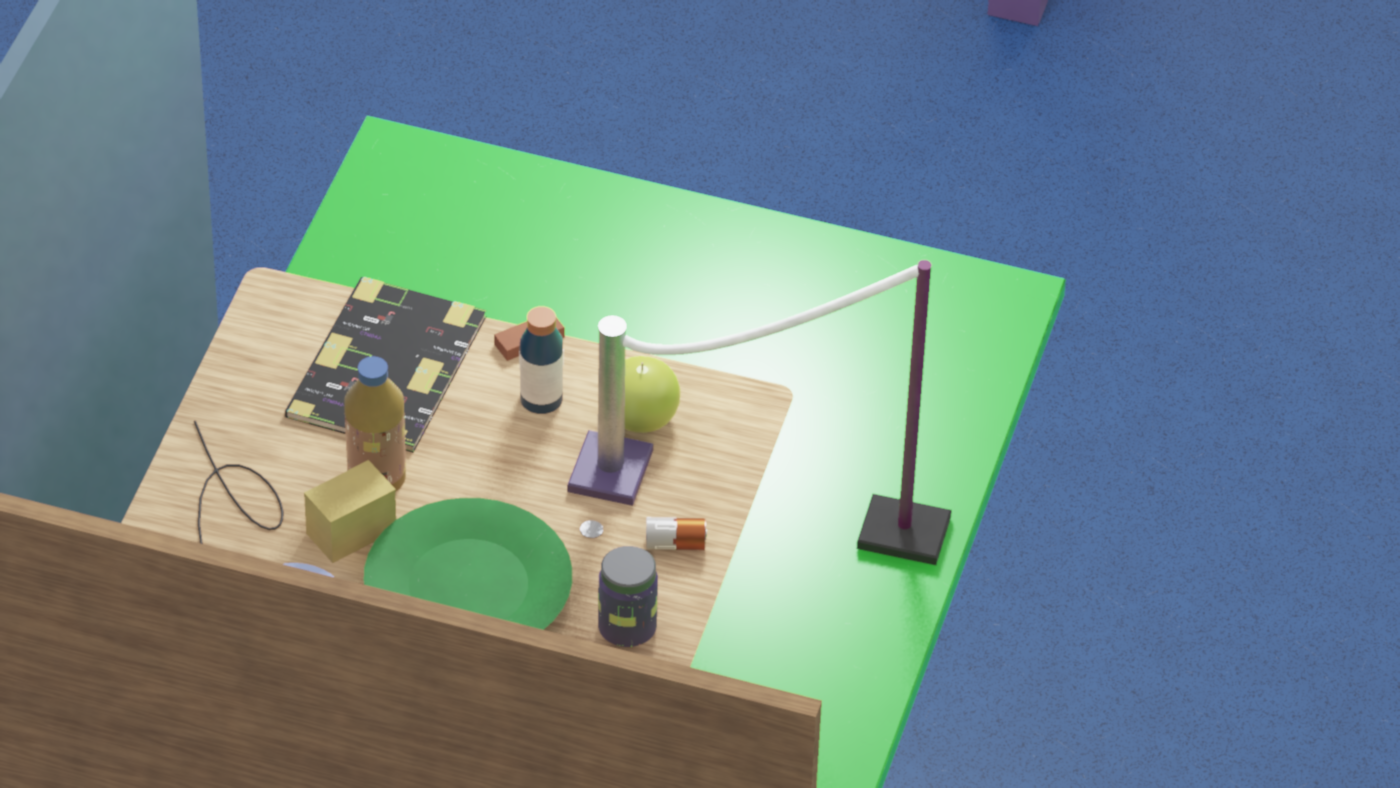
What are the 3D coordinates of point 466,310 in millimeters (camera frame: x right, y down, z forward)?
(-250, -90, 5444)

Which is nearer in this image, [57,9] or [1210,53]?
[57,9]

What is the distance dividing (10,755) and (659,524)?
735mm

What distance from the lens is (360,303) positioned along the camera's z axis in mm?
5448

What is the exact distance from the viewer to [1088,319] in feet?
22.177

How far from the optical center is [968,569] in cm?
644.9

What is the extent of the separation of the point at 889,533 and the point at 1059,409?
56.94 inches

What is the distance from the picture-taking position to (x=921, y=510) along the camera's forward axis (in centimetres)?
525.4

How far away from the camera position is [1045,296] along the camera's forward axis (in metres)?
5.493

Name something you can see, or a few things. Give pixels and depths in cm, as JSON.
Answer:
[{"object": "block", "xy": [349, 511], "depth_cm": 517.0}]

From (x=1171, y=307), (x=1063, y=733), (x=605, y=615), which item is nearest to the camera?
(x=605, y=615)

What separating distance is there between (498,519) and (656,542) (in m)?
0.167

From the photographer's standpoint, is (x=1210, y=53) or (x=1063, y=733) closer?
(x=1063, y=733)

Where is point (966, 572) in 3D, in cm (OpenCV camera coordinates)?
(33.8, 22.7, 644.6)

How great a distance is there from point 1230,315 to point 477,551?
183.4 centimetres

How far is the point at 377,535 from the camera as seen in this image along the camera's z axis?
17.136 feet

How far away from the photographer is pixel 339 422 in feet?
17.477

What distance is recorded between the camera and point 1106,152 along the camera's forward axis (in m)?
6.981
